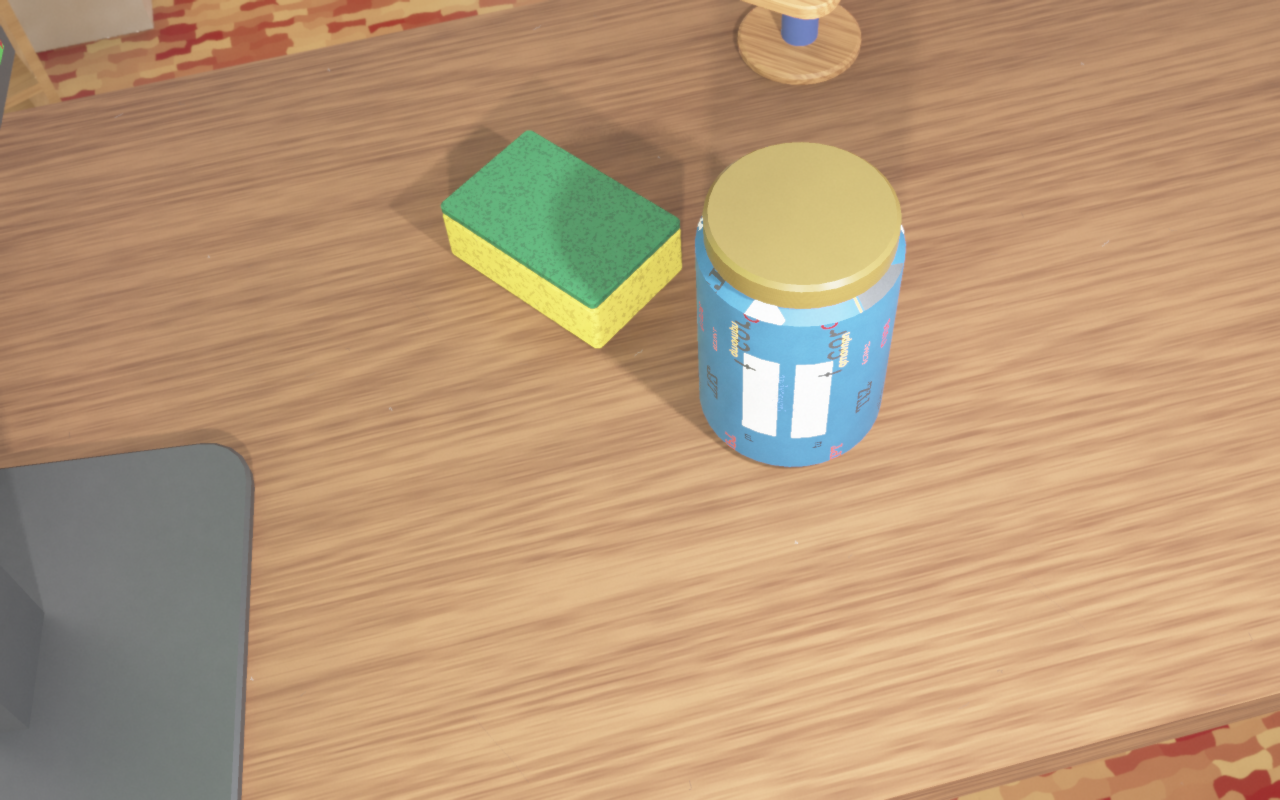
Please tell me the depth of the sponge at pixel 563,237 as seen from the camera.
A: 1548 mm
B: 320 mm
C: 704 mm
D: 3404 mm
C
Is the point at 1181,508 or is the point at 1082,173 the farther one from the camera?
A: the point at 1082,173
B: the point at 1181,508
A
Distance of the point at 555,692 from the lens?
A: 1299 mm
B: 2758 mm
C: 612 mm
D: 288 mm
C
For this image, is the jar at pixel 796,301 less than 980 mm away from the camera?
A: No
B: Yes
B
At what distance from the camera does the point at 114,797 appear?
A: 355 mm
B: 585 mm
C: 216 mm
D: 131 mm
B
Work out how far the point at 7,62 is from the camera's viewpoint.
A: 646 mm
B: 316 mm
A
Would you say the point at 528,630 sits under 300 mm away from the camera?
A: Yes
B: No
B
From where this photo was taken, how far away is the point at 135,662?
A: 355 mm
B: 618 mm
B
